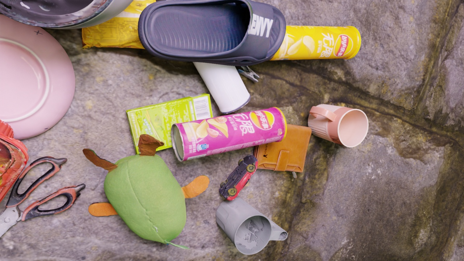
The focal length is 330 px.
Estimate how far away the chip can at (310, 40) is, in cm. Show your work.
Edge pixels: (282, 42), (361, 42)
True size across the line of sight ~ 16.4 cm
Size in the image = 361 - 282 = 79 px
Distance from the camera = focal length * true size / size in the image = 330 * 16.4 / 79 = 68.5 cm
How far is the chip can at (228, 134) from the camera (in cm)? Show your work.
Edge pixels: (171, 143), (285, 120)
True size across the line of sight ~ 21.9 cm
Size in the image = sqrt((285 - 171)**2 + (143 - 120)**2) = 116 px
Distance from the camera = focal length * true size / size in the image = 330 * 21.9 / 116 = 62.3 cm
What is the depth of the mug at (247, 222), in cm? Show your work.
Edge pixels: (225, 200), (279, 240)
True size across the line of sight ~ 14.0 cm
Size in the image = sqrt((279 - 225)**2 + (240 - 200)**2) = 67 px
Distance from the camera = focal length * true size / size in the image = 330 * 14.0 / 67 = 69.0 cm
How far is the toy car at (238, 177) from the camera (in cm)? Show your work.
Edge pixels: (255, 157), (223, 197)
True size across the line of sight ~ 10.7 cm
Size in the image = sqrt((255 - 223)**2 + (197 - 157)**2) = 51 px
Distance from the camera = focal length * true size / size in the image = 330 * 10.7 / 51 = 69.2 cm
